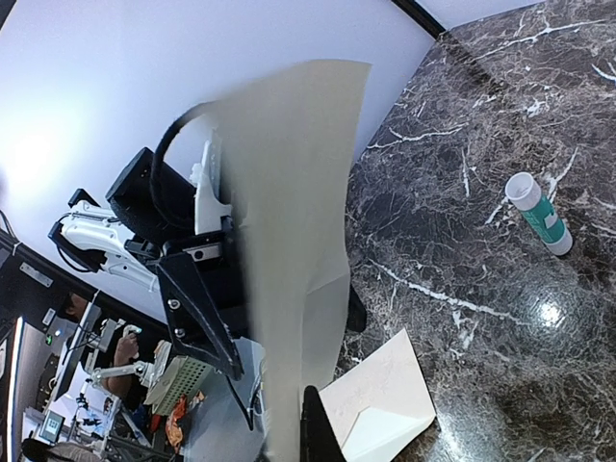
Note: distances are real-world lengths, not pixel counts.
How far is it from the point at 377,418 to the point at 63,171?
77.3 centimetres

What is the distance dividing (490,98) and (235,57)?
0.504m

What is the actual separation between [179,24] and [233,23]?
0.117 m

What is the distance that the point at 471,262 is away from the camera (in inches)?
12.01

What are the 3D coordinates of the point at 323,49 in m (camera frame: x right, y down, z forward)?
(0.055, -0.403, 0.653)

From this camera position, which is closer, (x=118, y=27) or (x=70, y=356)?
(x=118, y=27)

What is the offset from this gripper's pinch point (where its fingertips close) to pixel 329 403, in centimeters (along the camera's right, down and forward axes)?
(3.8, 16.2, 27.9)

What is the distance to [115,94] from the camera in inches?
23.40

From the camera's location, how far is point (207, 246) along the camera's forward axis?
0.211 meters

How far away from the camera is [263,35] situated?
620 millimetres

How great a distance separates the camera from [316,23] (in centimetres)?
63.2

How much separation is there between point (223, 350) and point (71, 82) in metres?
0.732

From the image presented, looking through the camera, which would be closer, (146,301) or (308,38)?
(308,38)

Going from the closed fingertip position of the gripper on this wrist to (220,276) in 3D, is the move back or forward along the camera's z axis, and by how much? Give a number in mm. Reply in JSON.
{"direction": "forward", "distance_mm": 122}

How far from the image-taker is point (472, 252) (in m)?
0.309

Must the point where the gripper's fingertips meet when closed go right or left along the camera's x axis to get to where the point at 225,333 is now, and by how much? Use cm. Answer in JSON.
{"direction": "left", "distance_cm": 3.6}

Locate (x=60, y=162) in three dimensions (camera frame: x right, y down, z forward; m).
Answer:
(-0.546, -0.159, 0.607)

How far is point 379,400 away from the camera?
0.311 m

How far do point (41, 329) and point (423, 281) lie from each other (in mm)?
952

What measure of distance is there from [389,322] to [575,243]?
8.84 inches

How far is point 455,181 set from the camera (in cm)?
38.5

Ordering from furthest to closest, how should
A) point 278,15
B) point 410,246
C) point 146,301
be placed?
point 146,301
point 278,15
point 410,246

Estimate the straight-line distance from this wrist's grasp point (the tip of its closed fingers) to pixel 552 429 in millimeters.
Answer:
204

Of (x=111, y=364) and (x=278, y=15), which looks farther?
(x=111, y=364)

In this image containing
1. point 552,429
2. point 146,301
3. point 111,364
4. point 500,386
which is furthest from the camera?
point 111,364

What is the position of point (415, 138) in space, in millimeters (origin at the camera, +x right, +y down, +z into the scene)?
(199, -160, 525)

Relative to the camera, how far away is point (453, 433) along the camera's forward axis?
0.265 feet
